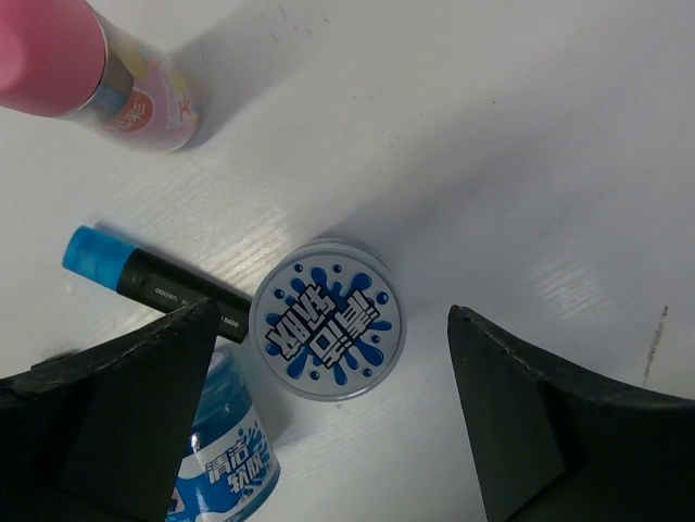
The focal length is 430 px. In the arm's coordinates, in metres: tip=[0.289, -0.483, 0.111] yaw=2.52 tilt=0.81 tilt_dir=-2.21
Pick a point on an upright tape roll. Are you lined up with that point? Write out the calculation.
Upright tape roll: pixel (327, 320)
Going straight down, the gripper lands at: (331, 304)
Gap right in the picture ~ -0.002 m
Gap up in the picture ~ -0.008 m
Picture right, in the arm's axes = (cos(yaw), sin(yaw)) = (cos(2.52), sin(2.52)) = (-0.813, 0.582)
Picture up, in the arm's axes = (-sin(yaw), cos(yaw)) = (-0.582, -0.813)
Move = gap right * picture right + gap up * picture up = -0.002 * (-0.813, 0.582) + (-0.008) * (-0.582, -0.813) = (0.006, 0.005) m
Goal = tip + move = (0.289, -0.483) + (0.006, 0.005) = (0.295, -0.478) m
Distance to move = sqrt(0.006**2 + 0.005**2) = 0.008 m
Lined up (within 0.02 m)? 0.008 < 0.02, so yes
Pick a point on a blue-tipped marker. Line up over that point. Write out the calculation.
Blue-tipped marker: pixel (141, 277)
Going straight down, the gripper lands at: (331, 304)
Gap right in the picture ~ -0.103 m
Gap up in the picture ~ 0.003 m
Picture right, in the arm's axes = (cos(yaw), sin(yaw)) = (cos(2.52), sin(2.52)) = (-0.813, 0.582)
Picture up, in the arm's axes = (-sin(yaw), cos(yaw)) = (-0.582, -0.813)
Move = gap right * picture right + gap up * picture up = -0.103 * (-0.813, 0.582) + 0.003 * (-0.582, -0.813) = (0.082, -0.062) m
Goal = tip + move = (0.289, -0.483) + (0.082, -0.062) = (0.371, -0.545) m
Distance to move = sqrt(0.082**2 + (-0.062)**2) = 0.103 m
Already lined up (within 0.02 m)? 0.103 >= 0.02, so no
